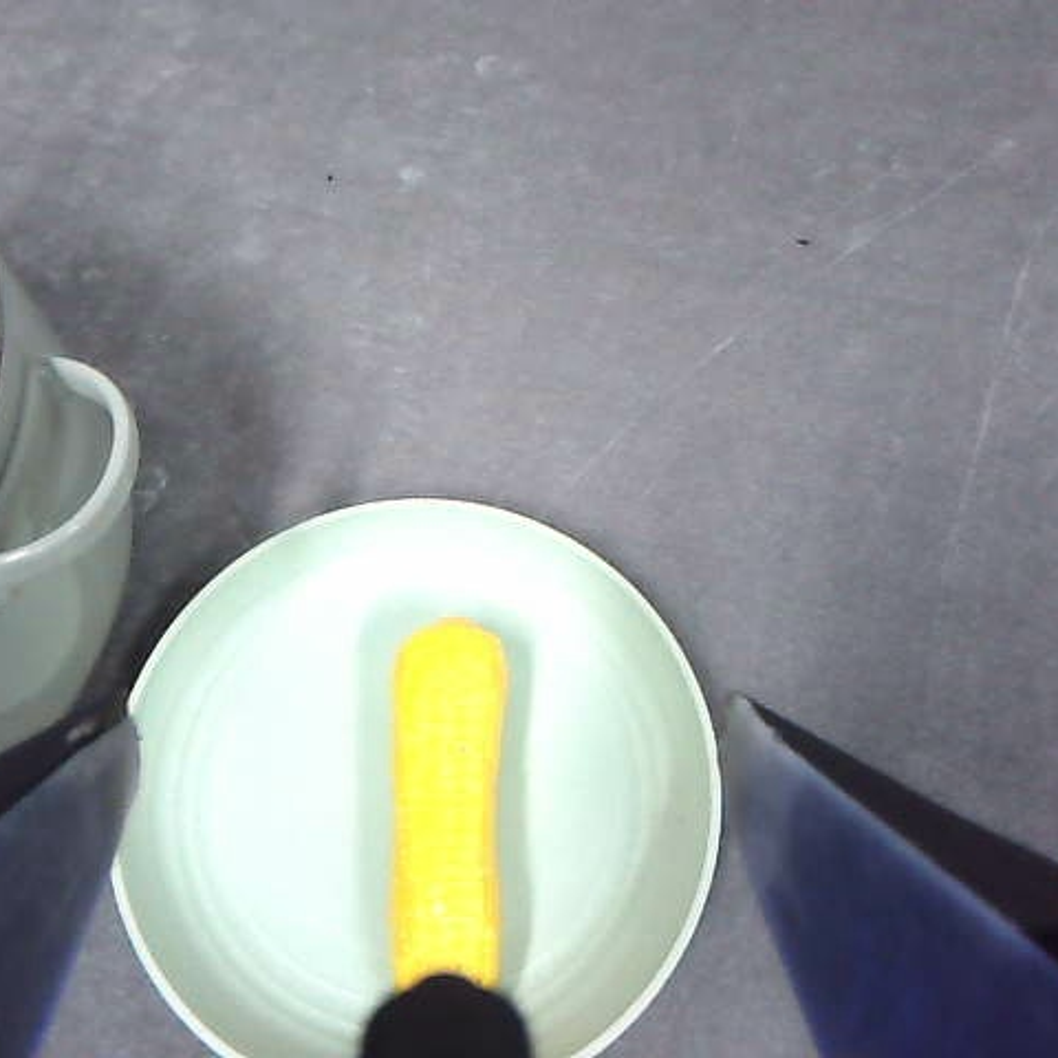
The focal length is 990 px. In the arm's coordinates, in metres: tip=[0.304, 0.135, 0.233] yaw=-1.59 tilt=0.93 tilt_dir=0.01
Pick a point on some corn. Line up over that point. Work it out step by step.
Corn: pixel (452, 794)
Going straight down, the gripper lands at: (443, 953)
Offset right in the picture ≈ 0.003 m
Offset up in the picture ≈ 0.045 m
Picture right, in the arm's axes = (cos(yaw), sin(yaw)) = (cos(-1.59), sin(-1.59)) = (-0.019, -1.000)
Picture up, in the arm's axes = (-sin(yaw), cos(yaw)) = (1.000, -0.019)
Move = offset right × picture right + offset up × picture up = 0.003 × (-0.019, -1.000) + 0.045 × (1.000, -0.019) = (0.045, -0.004) m
Goal = tip + move = (0.304, 0.135) + (0.045, -0.004) = (0.349, 0.131) m
Length of the move = √(0.045² + (-0.004)²) = 0.045 m
Lined up already (within 0.02 m)? 0.045 ≥ 0.02, so no
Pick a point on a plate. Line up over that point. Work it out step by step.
Plate: pixel (258, 728)
Going straight down, the gripper lands at: (443, 953)
Offset right in the picture ≈ -0.068 m
Offset up in the picture ≈ 0.080 m
Picture right, in the arm's axes = (cos(yaw), sin(yaw)) = (cos(-1.59), sin(-1.59)) = (-0.019, -1.000)
Picture up, in the arm's axes = (-sin(yaw), cos(yaw)) = (1.000, -0.019)
Move = offset right × picture right + offset up × picture up = -0.068 × (-0.019, -1.000) + 0.080 × (1.000, -0.019) = (0.081, 0.066) m
Goal = tip + move = (0.304, 0.135) + (0.081, 0.066) = (0.385, 0.201) m
Length of the move = √(0.081² + 0.066²) = 0.104 m
Lined up already (within 0.02 m)? 0.104 ≥ 0.02, so no
